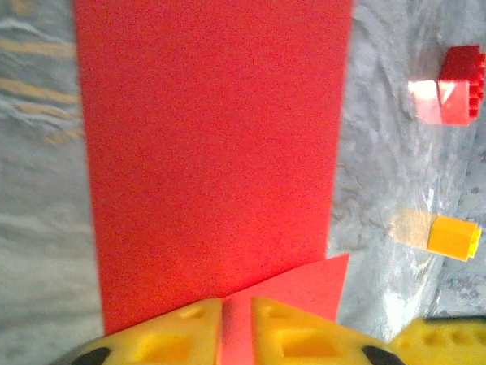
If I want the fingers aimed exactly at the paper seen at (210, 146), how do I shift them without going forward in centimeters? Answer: The move is 0.6 centimetres left and 4.8 centimetres up.
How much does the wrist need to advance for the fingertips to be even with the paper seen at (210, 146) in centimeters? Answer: Estimated 1.1 centimetres.
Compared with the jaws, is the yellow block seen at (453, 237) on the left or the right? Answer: The yellow block seen at (453, 237)? right.
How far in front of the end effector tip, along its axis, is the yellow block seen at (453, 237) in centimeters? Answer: Approximately 22.3 centimetres.
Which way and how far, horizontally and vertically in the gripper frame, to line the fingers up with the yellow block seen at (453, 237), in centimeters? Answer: To line the gripper up with the yellow block seen at (453, 237) in its own frame, it should move 23.9 centimetres right and 11.7 centimetres down.
